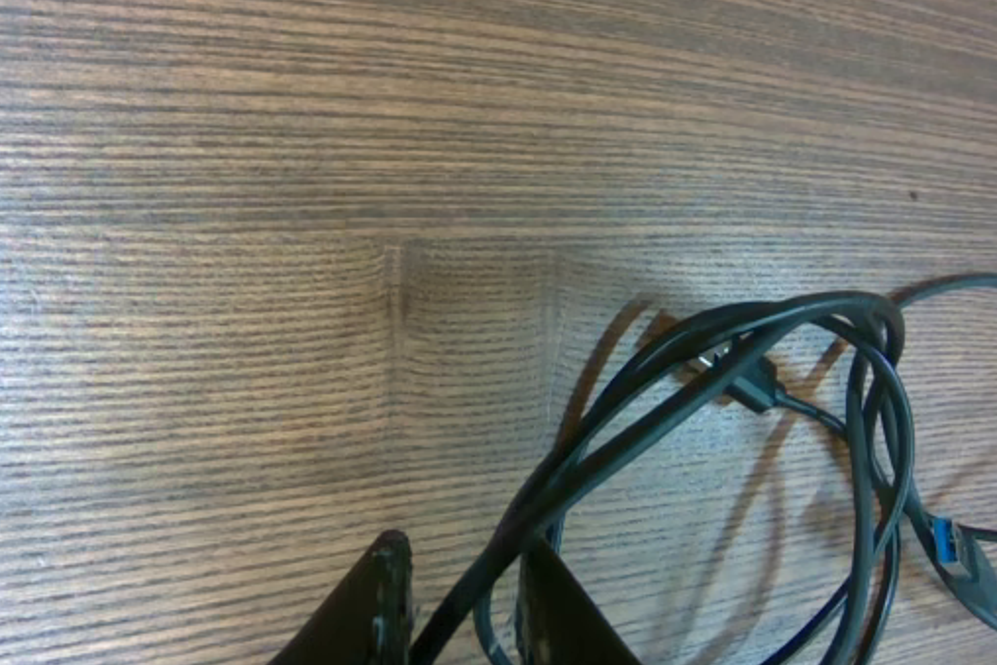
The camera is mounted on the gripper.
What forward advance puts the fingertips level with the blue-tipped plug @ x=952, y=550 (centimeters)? Around 7.9 centimeters forward.
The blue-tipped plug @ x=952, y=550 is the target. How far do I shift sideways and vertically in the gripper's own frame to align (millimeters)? The sideways and vertical offset from the gripper's axis to the blue-tipped plug @ x=952, y=550 is 151 millimeters to the right and 74 millimeters down.
